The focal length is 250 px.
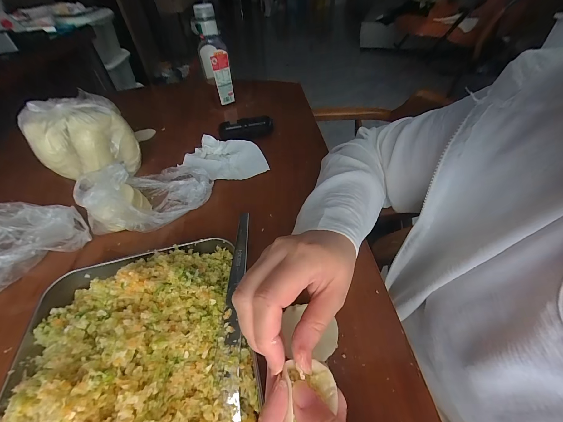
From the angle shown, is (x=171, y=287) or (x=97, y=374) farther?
(x=171, y=287)

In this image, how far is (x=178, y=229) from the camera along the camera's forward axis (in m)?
0.366

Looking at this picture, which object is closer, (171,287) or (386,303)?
(171,287)

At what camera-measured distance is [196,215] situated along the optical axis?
37.4 centimetres

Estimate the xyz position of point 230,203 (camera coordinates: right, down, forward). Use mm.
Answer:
(-77, -11, 384)

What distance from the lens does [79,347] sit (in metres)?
0.188

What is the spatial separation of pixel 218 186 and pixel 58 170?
0.265 meters

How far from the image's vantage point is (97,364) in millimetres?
176

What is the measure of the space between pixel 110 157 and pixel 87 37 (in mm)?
1018

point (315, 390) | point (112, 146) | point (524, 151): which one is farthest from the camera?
point (112, 146)

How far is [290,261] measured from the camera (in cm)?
17.1

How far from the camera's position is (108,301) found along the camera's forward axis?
0.218 m

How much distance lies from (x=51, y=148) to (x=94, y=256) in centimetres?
18.5

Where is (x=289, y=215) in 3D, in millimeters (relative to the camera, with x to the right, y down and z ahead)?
(11, 7, 371)

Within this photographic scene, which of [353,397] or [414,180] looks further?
[414,180]

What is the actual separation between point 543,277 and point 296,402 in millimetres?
211

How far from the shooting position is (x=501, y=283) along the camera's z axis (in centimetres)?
22.7

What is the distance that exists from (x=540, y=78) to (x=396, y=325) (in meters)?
0.251

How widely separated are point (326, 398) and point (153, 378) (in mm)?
121

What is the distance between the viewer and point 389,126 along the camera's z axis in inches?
14.07

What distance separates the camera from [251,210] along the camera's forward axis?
0.376 meters

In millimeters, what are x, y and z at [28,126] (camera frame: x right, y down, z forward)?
(-382, -128, 380)

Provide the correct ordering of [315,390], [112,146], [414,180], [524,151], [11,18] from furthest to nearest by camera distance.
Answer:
[11,18], [112,146], [414,180], [524,151], [315,390]
